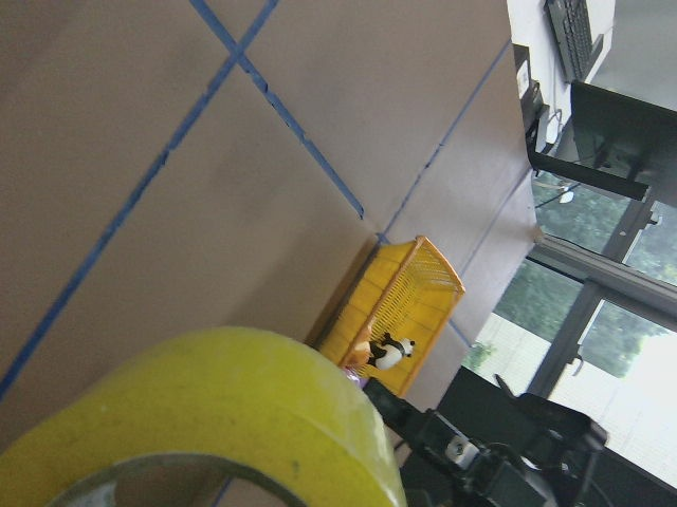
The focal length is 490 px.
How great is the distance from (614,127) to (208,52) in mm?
1006

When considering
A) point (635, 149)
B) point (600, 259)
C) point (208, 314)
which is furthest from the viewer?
point (600, 259)

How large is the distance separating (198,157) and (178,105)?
0.052m

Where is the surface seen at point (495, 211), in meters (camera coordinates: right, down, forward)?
(0.358, -0.102, 1.126)

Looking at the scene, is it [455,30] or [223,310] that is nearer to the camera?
[223,310]

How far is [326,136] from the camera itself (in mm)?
566

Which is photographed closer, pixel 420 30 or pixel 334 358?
pixel 420 30

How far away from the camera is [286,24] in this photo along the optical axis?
455mm

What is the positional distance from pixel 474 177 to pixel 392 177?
0.297m

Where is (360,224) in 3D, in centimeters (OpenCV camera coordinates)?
(3.0, -4.6, 70.3)

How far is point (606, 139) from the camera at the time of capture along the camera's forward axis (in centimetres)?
116.5

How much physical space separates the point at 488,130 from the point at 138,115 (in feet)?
2.242

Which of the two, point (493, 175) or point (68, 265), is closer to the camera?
point (68, 265)

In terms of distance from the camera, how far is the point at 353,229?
0.696 m

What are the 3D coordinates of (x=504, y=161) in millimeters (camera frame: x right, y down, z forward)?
(345, -200, 1031)

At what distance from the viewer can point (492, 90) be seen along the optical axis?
0.845 metres

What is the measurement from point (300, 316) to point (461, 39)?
1.490ft

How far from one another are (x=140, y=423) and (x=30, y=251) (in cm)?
29.7

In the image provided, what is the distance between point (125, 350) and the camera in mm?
473

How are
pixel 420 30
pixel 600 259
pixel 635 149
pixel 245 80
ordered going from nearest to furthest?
pixel 245 80, pixel 420 30, pixel 635 149, pixel 600 259

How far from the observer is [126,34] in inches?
13.83

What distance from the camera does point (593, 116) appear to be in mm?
1103

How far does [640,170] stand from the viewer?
1209 mm
